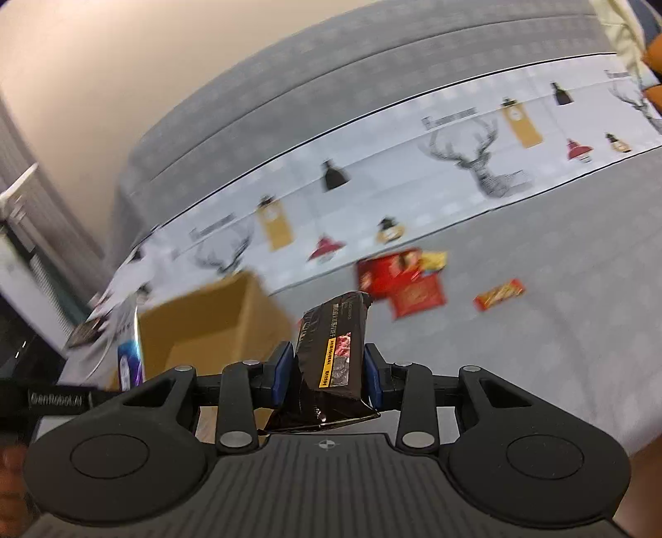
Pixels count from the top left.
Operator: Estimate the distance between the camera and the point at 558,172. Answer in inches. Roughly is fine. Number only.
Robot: 19
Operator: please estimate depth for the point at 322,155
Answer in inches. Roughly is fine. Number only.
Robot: 25
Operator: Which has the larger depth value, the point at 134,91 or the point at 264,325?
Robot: point at 134,91
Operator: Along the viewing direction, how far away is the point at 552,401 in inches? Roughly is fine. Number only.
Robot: 10
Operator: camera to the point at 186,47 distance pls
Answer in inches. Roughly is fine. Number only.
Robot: 24
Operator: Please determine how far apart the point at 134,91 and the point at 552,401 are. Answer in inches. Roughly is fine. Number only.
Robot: 45
